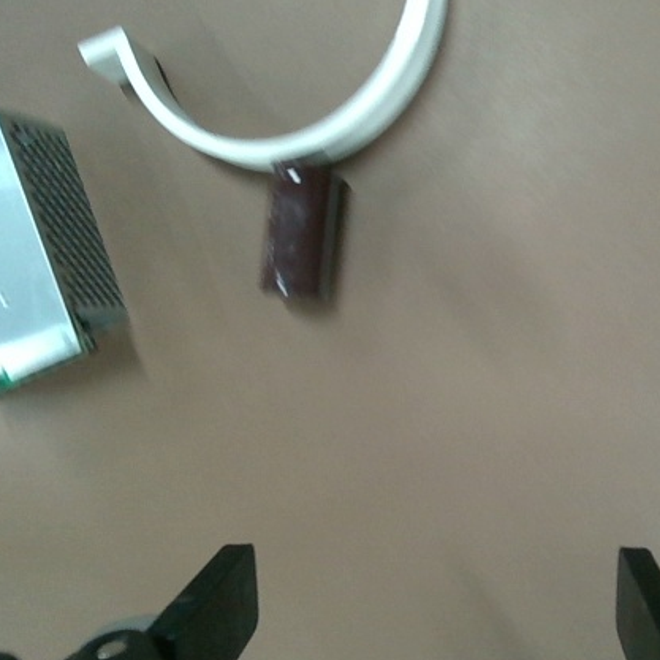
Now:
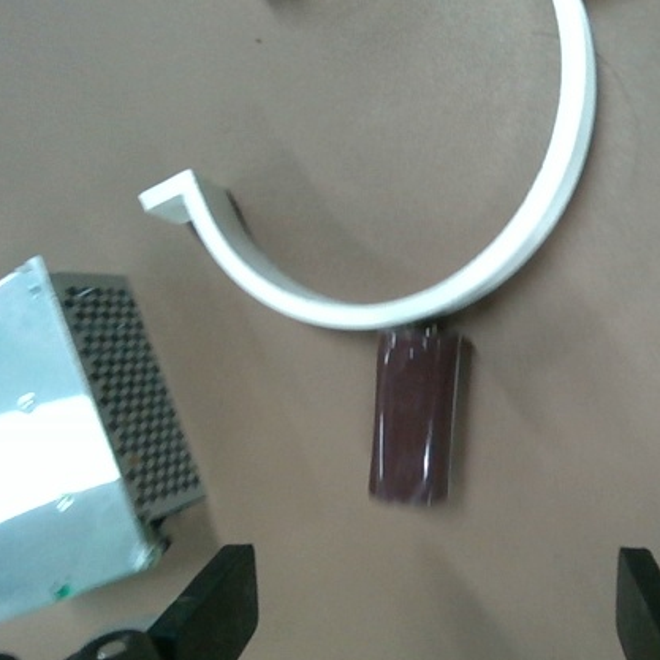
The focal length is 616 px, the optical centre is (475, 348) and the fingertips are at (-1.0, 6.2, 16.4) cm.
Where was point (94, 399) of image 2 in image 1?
[33, 216]
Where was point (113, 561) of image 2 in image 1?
[48, 352]
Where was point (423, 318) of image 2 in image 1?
[309, 154]
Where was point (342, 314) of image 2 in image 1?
[244, 146]
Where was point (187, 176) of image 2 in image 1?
[119, 32]
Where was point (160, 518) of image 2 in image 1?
[89, 324]
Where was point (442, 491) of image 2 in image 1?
[317, 290]
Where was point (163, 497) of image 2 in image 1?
[92, 308]
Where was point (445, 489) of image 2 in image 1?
[320, 289]
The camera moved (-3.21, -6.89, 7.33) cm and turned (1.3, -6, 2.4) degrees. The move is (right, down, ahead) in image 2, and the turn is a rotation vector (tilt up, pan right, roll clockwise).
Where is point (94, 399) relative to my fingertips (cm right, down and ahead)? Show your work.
In image 1: (33, 216)
Lens distortion: small
Without the rotation = (33, 216) rotated by (-1.3, 6, -2.4) degrees = (121, 255)
Disparity in y = 255 - 399 = -144 px
Pixels from centre = 255 - 348 = -93 px
Depth = (focal length * move down - pixels from centre * move ahead) / disparity = (616 * (-6.89) - (-93) * 7.33) / (-144) = (-4244.24 - (-681.69)) / (-144) = -3562.55 / (-144) = 24.7 cm
Right of the camera ≈ -15.5 cm
Down from the camera ≈ 2.1 cm
Offset = (right, down, depth) - fingertips = (-15.5, 2.1, 24.7) - (-1.0, 6.2, 16.4) = (-14.5, -4.1, 8.3) cm
If I closed now, would that point be between the fingertips? no
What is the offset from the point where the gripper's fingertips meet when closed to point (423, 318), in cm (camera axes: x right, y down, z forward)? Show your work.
In image 1: (309, 154)
Lens distortion: small
Without the rotation = (309, 154) rotated by (-1.3, 6, -2.4) degrees = (370, 179)
Disparity in y = 179 - 318 = -139 px
Pixels from centre = 179 - 348 = -169 px
Depth = (focal length * move down - pixels from centre * move ahead) / disparity = (616 * (-6.89) - (-169) * 7.33) / (-139) = (-4244.24 - (-1238.77)) / (-139) = -3005.47 / (-139) = 21.6 cm
Right of the camera = (x - centre x) * depth / focal length = (423 - 475) * 21.6 / 616 = -1.8 cm
Down from the camera = (y - centre y) * depth / focal length = (318 - 348) * 21.6 / 616 = -1.1 cm
Offset = (right, down, depth) - fingertips = (-1.8, -1.1, 21.6) - (-1.0, 6.2, 16.4) = (-0.8, -7.3, 5.2) cm
If I closed now, would that point be between the fingertips? no
